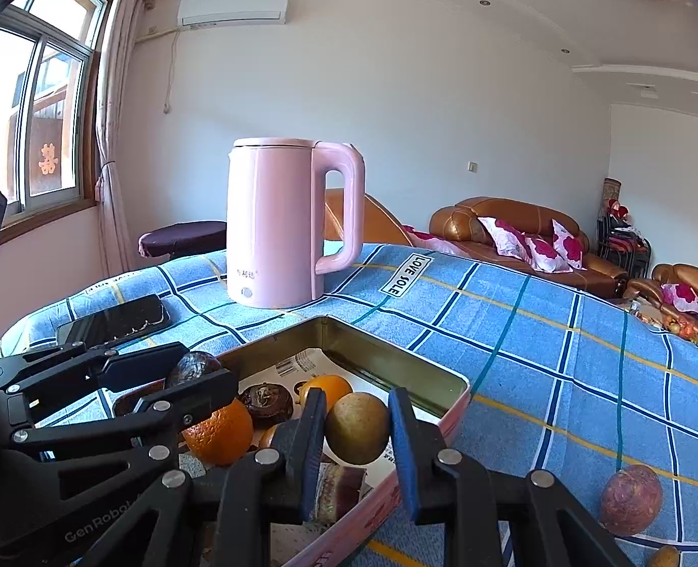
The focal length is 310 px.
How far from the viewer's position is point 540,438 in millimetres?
187

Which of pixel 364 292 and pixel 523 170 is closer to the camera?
pixel 364 292

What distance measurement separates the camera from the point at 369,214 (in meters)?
1.235

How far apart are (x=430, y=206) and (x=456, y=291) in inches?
91.31

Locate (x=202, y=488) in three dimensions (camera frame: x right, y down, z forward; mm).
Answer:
(-38, 51, 59)

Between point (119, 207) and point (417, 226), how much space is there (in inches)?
89.55

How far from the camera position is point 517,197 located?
2720 millimetres

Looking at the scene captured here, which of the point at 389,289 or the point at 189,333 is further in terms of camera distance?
the point at 389,289

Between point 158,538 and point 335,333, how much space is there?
24.4 cm

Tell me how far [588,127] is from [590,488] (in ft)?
14.385

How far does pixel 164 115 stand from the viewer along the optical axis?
67.47 inches

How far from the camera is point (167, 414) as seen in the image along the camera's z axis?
0.092 metres

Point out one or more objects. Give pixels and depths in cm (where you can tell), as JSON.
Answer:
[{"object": "dark wrinkled fruit", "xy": [266, 403], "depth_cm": 19.7}, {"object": "blue checked cloth", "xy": [553, 353], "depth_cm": 28.1}, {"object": "reddish round fruit", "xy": [630, 499]}, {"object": "brownish-green round fruit", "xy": [357, 427], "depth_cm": 9.9}]

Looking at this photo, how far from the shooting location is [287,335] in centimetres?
25.4

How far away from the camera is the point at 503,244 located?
2042 millimetres

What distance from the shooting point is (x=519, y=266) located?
1887 mm

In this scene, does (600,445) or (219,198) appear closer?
(600,445)

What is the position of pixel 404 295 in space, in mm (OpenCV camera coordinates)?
(72, 16, 398)
